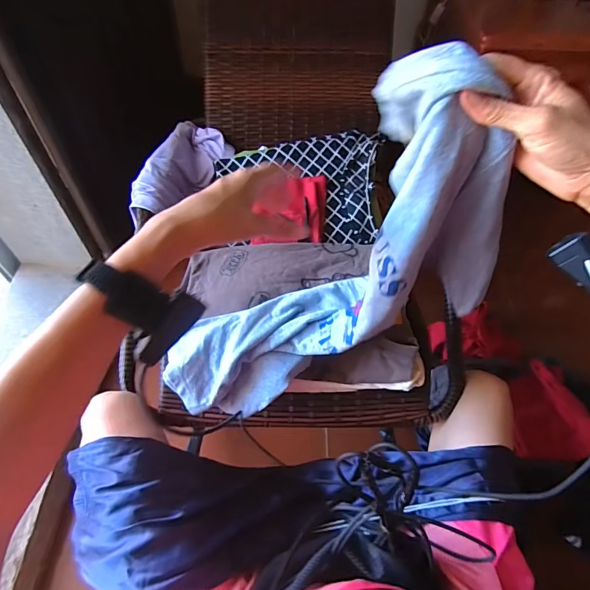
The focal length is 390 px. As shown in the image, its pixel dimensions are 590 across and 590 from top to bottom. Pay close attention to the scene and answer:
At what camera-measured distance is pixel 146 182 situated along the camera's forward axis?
2.495 ft

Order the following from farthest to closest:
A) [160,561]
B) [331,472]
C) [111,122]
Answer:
[111,122]
[331,472]
[160,561]

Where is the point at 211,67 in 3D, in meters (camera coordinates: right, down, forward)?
(-0.200, -0.545, 0.947)

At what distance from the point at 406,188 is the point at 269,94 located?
2.362ft

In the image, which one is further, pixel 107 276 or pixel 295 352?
pixel 295 352

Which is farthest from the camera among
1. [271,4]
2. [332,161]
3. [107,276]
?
[271,4]

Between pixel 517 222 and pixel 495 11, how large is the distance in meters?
0.86

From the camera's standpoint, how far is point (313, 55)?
0.95 m

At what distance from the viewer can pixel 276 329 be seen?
1.813ft

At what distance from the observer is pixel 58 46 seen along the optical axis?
2.739 feet

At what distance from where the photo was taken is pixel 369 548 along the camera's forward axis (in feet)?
1.52

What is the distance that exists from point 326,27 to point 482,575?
109.3 cm

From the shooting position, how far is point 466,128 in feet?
1.02

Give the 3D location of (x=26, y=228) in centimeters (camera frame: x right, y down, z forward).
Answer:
(-66.7, -16.5, 98.0)

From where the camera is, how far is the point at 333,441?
3.009 ft

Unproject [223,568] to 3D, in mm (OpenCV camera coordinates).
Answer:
(-88, 336, 484)

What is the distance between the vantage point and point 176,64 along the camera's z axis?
1.26m

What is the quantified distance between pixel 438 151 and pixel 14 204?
3.213 ft

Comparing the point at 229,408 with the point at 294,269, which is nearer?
the point at 229,408

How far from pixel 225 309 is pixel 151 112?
0.88m

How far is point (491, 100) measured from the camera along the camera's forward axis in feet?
0.97

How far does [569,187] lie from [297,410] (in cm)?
46.0

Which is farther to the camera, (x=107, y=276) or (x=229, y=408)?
(x=229, y=408)
